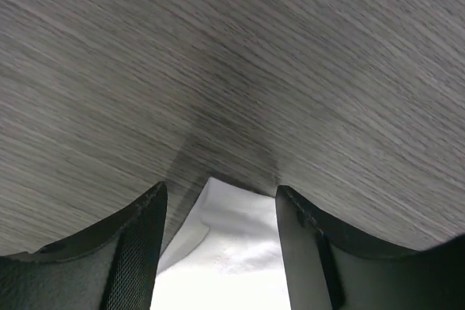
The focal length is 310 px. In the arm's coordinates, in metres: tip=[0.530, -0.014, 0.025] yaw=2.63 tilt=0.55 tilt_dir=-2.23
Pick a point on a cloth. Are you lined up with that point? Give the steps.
Cloth: at (220, 287)
Going straight down, the gripper lands at: (222, 183)
Gap right in the picture ≈ -0.002 m
Gap up in the picture ≈ -0.069 m
Picture right, in the arm's axes = (cos(yaw), sin(yaw)) = (cos(2.63), sin(2.63)) = (-0.872, 0.490)
Picture up, in the arm's axes = (-sin(yaw), cos(yaw)) = (-0.490, -0.872)
Move = gap right × picture right + gap up × picture up = -0.002 × (-0.872, 0.490) + (-0.069) × (-0.490, -0.872) = (0.036, 0.059) m
Target = tip + move = (0.530, -0.014) + (0.036, 0.059) = (0.566, 0.045) m
Length of the move = √(0.036² + 0.059²) = 0.069 m
Lined up (within 0.02 m)? 0.069 ≥ 0.02, so no
